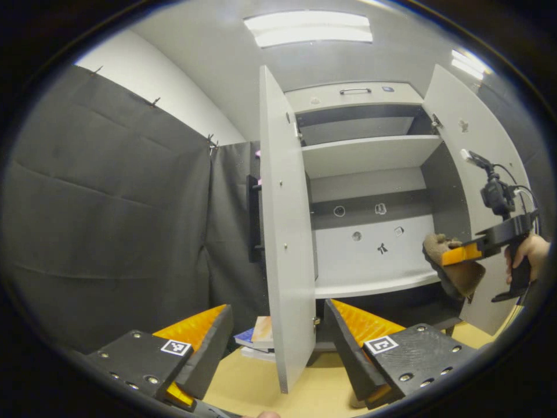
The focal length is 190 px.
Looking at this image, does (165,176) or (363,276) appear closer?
(363,276)

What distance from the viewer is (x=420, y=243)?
0.54 metres

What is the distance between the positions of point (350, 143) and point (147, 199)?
3.286ft

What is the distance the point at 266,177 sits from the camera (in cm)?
25.2

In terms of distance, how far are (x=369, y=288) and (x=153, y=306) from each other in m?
1.02

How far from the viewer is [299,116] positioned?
2.032ft

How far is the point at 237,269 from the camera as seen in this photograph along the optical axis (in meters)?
1.15

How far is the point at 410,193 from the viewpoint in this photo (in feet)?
1.99

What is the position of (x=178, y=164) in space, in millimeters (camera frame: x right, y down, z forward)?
(-673, -345, 1095)

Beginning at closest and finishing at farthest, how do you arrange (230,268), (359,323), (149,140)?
(359,323) < (149,140) < (230,268)

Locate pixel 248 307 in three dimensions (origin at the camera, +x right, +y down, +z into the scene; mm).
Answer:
(-201, 751, 1073)

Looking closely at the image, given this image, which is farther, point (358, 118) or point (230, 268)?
point (230, 268)

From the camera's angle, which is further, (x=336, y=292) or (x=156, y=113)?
(x=156, y=113)

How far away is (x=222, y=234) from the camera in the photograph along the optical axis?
1.22 metres

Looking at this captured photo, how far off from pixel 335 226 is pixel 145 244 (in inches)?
36.76

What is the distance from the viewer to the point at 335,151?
1.886 feet

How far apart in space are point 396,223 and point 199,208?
119.9 cm

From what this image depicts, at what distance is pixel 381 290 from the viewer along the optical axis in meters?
0.39

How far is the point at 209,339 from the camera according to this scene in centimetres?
8.4

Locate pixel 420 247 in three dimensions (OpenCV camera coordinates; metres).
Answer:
(0.542, 0.164, 0.536)

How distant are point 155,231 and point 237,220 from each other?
555 mm

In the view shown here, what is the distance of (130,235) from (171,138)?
78.5 centimetres

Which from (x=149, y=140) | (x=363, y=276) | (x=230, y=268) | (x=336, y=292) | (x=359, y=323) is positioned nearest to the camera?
(x=359, y=323)
